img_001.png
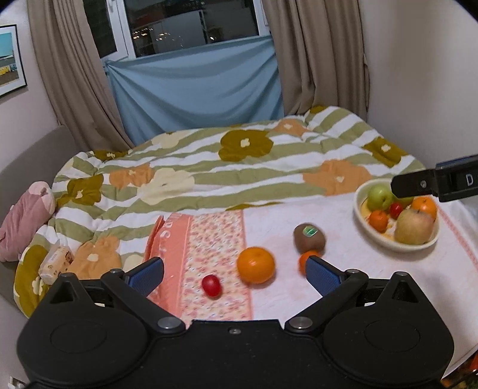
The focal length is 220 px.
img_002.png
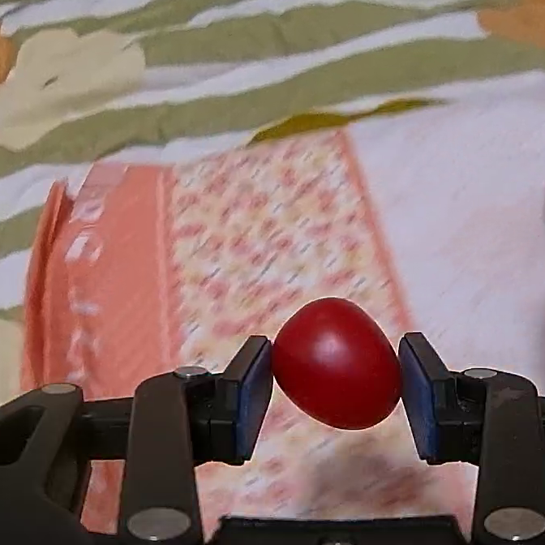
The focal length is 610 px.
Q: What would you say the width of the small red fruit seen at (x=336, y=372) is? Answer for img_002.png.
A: 3.5 cm
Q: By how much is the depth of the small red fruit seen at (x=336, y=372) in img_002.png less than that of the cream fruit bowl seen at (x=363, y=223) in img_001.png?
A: 20.0 cm
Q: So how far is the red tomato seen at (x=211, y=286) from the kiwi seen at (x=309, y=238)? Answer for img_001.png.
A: 16.7 cm
